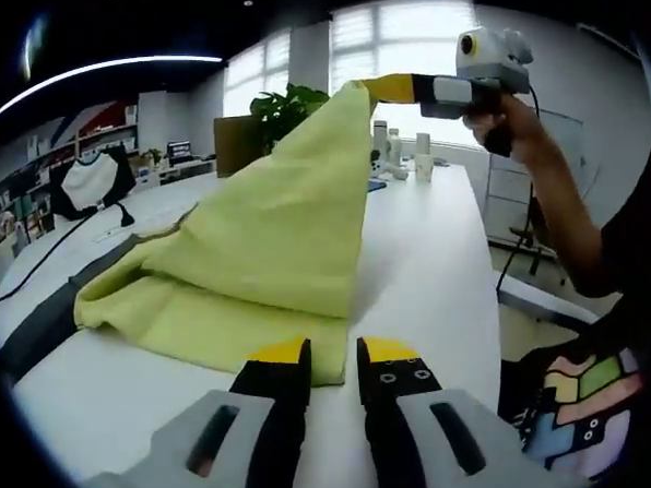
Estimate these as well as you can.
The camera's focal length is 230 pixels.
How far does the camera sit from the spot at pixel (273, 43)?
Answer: approx. 237.8 cm
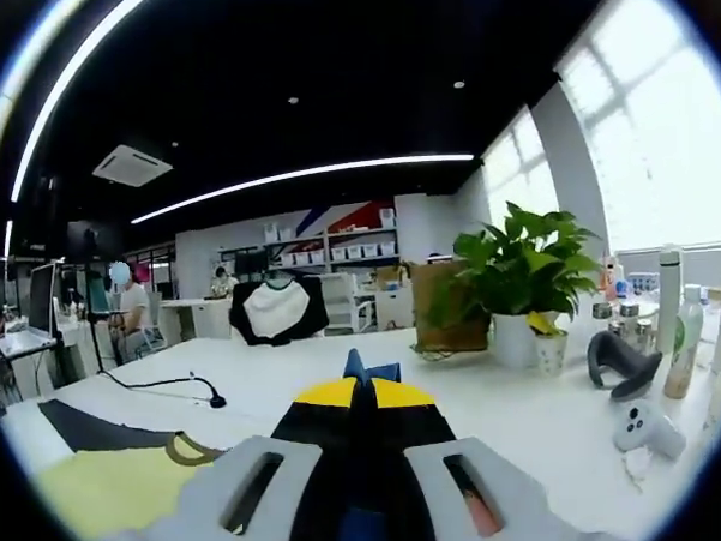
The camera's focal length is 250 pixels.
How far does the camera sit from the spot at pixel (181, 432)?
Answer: approx. 28.5 cm
